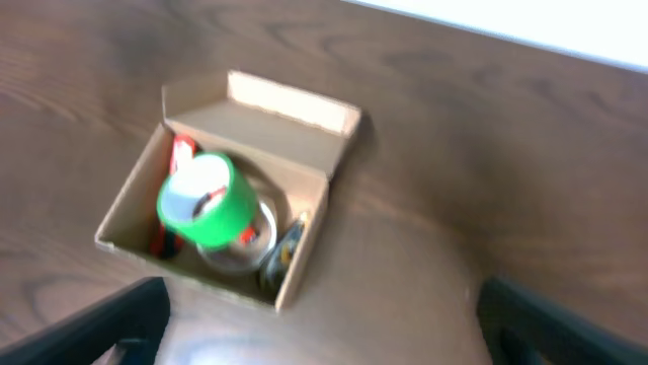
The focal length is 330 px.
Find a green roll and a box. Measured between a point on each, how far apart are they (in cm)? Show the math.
Green roll: pixel (213, 227), depth ≈ 31.4 cm
Box: pixel (281, 128), depth ≈ 40.8 cm
Gap in the image plane ≈ 12.3 cm
Depth gap = 40.8 − 31.4 = 9.4 cm
Straight-line distance = √(gap in the image plane² + depth gap²) = √(12.3² + 9.4²) = 15.5 cm
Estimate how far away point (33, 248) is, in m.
0.408
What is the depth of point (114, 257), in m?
0.403
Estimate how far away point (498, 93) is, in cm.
48.2
